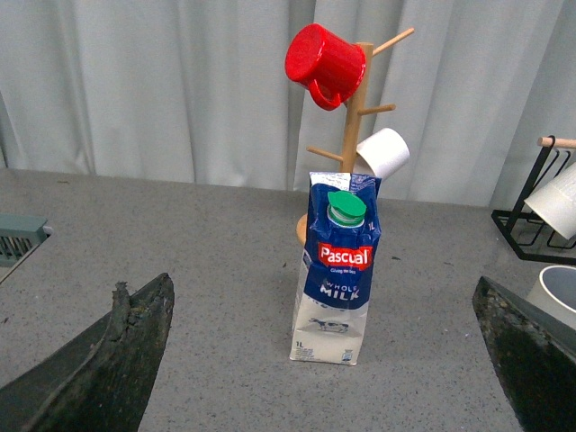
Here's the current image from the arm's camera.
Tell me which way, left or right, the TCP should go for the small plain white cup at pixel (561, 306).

The small plain white cup at pixel (561, 306) lies to the gripper's right.

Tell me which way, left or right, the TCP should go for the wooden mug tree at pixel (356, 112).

The wooden mug tree at pixel (356, 112) lies to the gripper's right.

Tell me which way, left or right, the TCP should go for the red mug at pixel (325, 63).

The red mug at pixel (325, 63) lies to the gripper's right.

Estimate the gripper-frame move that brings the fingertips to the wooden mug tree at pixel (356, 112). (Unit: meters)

The fingertips will meet the wooden mug tree at pixel (356, 112) after a gripper-frame move of 0.081 meters right, 0.044 meters down and 0.403 meters forward.

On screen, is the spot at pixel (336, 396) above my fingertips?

No.

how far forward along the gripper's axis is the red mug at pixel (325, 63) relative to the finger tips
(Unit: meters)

The gripper's remaining advance to be level with the red mug at pixel (325, 63) is 0.352 meters.

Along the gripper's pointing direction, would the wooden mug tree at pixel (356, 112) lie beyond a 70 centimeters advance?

No

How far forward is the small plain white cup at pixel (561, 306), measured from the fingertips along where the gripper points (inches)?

In the pointing direction, the distance still to close between the jaws and the small plain white cup at pixel (561, 306) is 7.3 inches.

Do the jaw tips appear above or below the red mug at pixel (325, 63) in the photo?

In the photo, the jaw tips are below the red mug at pixel (325, 63).

